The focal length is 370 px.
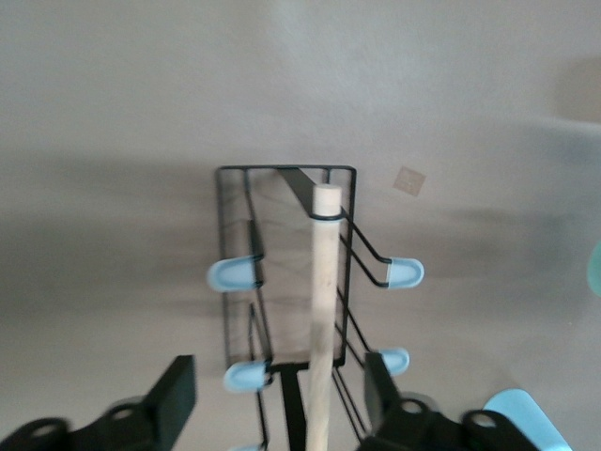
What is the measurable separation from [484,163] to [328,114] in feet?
0.584

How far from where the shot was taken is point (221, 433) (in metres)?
0.441

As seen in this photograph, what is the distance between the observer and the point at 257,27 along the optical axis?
31.4cm

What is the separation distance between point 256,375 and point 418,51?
31.5 centimetres

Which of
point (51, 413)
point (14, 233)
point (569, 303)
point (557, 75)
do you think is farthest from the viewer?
point (569, 303)

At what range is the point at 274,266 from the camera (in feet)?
1.255

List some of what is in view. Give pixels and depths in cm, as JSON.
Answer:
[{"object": "black cup holder", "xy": [286, 272], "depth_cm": 38.7}, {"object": "wooden rod handle", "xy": [321, 311], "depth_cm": 20.1}]

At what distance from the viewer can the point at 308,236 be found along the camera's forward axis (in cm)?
37.8

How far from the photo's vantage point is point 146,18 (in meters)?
0.300

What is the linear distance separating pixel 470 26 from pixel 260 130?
0.725 feet

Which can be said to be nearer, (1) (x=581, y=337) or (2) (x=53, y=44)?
(2) (x=53, y=44)

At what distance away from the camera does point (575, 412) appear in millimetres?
524

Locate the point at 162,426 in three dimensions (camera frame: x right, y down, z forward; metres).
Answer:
(-0.048, 0.067, 0.123)

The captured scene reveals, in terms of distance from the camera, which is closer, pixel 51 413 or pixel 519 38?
pixel 519 38

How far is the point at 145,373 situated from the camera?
399mm

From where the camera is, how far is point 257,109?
0.334m

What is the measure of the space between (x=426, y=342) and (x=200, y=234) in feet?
0.980

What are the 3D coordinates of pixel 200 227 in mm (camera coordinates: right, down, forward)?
(-102, -2, 360)
